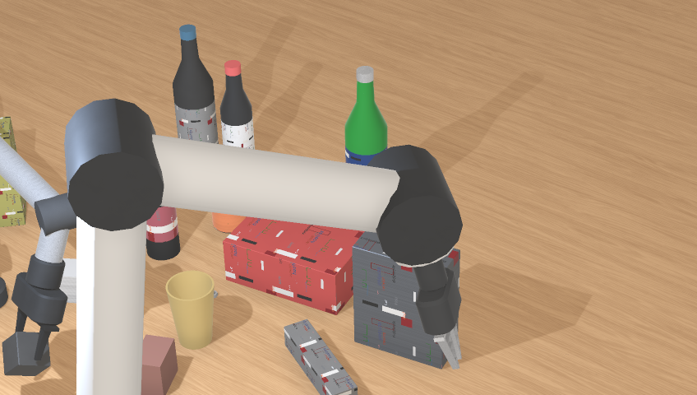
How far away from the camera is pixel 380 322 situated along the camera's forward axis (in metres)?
2.345

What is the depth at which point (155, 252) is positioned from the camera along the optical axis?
101.55 inches

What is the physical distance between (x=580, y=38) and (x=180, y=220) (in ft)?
3.443

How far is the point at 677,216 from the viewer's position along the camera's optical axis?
8.736ft

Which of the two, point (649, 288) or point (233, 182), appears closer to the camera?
point (233, 182)

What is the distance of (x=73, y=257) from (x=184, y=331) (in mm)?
344

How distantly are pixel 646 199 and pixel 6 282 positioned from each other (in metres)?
1.171

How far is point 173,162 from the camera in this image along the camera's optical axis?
5.612ft

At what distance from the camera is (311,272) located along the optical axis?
7.959ft

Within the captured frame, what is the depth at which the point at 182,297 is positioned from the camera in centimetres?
239.4

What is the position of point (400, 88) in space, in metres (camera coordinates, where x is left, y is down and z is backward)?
(-0.109, -0.228, -3.051)

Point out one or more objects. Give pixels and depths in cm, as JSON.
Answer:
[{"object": "block", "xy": [158, 364], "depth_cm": 226.3}, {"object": "cup", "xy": [191, 307], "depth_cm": 232.6}]

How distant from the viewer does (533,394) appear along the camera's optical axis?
7.501 feet

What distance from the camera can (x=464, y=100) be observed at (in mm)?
3005

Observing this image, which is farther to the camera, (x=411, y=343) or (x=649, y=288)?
(x=649, y=288)

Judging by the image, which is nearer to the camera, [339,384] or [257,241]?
[339,384]

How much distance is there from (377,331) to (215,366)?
0.268 m

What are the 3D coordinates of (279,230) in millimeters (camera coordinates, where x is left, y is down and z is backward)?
(120, 56, -2511)
